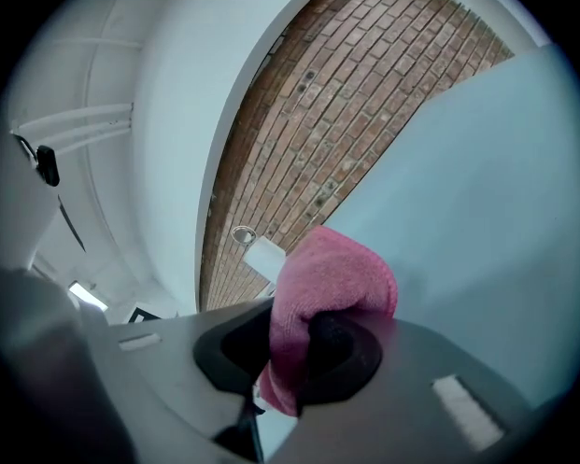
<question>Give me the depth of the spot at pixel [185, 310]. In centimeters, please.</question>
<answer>299 centimeters</answer>
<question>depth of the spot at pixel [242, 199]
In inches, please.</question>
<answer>32 inches</answer>
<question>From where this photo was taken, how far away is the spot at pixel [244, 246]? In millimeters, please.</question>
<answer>1016 millimeters</answer>
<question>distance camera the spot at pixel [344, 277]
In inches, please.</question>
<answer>3 inches</answer>
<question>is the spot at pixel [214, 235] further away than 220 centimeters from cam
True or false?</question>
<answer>False</answer>
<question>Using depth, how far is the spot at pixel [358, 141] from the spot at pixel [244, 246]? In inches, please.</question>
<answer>37 inches</answer>
